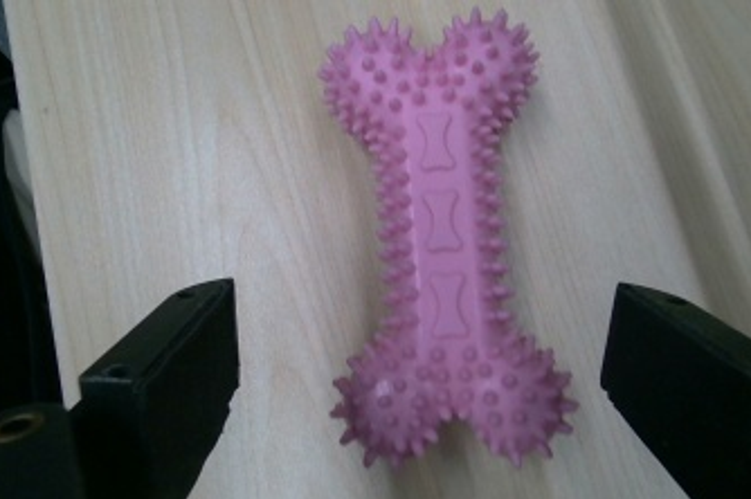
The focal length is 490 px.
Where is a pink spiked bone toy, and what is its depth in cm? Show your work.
Position in the image: (448, 365)
Endpoints: (442, 44), (454, 415)
Span in the image = √((454 − 442)² + (415 − 44)²) = 371 px
True span ≈ 9.5 cm
Distance from the camera = focal length × true span ÷ span in the image = 490 × 9.5 ÷ 371 = 12.5 cm
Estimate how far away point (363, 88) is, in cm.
12.8
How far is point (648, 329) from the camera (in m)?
0.083
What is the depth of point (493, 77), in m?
0.126
